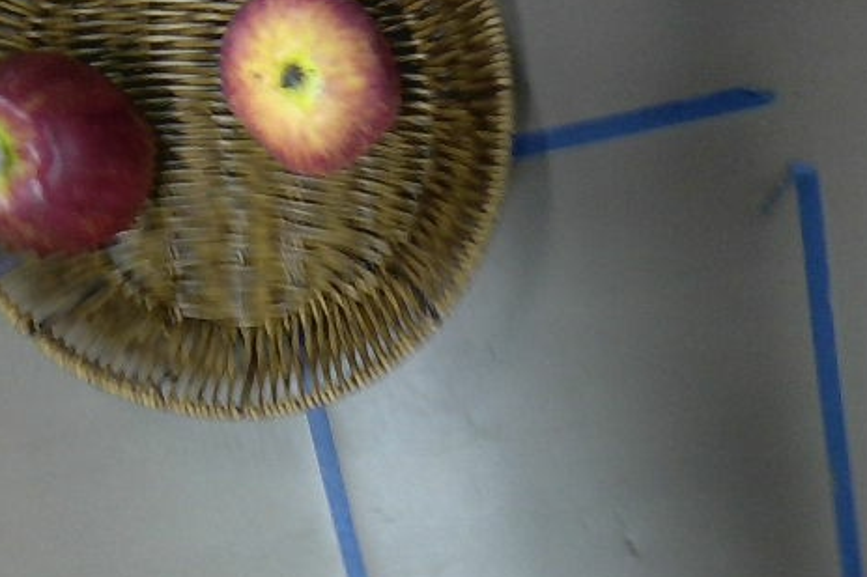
estimated width of the apple at (309,70): 0.070 m
